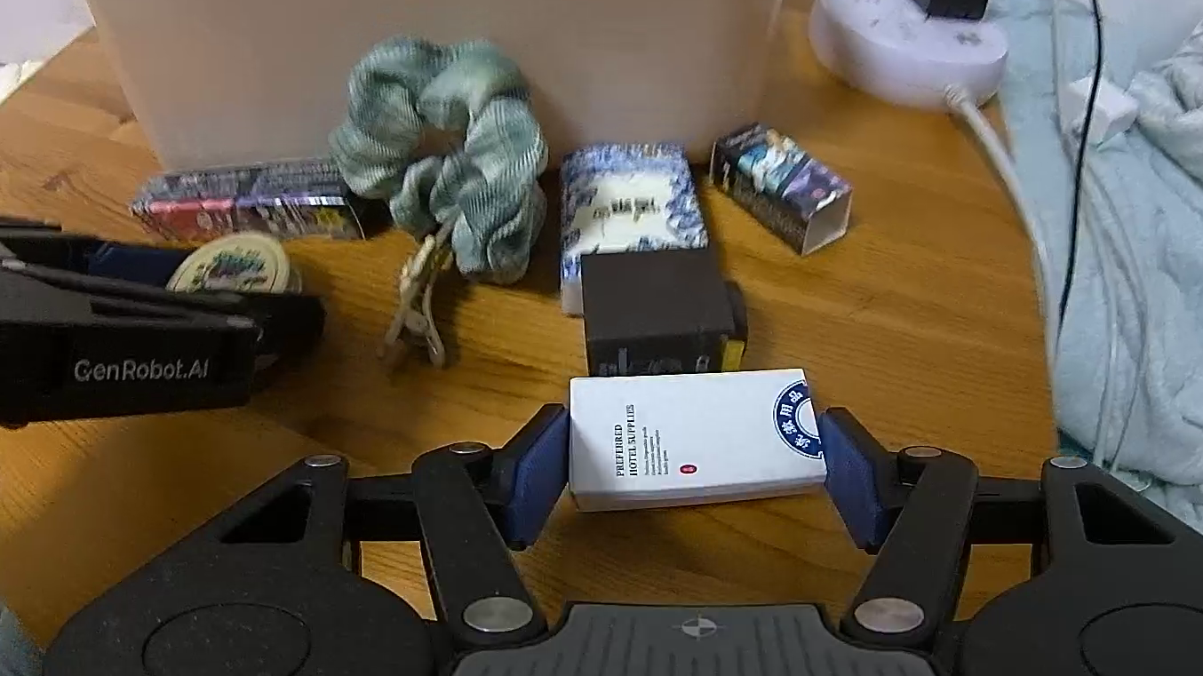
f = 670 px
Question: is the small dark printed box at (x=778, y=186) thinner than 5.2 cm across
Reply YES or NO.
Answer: YES

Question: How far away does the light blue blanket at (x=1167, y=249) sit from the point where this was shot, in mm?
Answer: ~395 mm

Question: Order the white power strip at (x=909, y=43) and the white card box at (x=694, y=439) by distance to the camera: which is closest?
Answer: the white card box

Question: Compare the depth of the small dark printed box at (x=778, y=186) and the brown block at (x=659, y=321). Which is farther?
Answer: the small dark printed box

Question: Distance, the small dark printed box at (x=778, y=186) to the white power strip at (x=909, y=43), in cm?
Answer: ~14.1 cm

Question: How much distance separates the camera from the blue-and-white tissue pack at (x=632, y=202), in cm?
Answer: ~21.9 cm

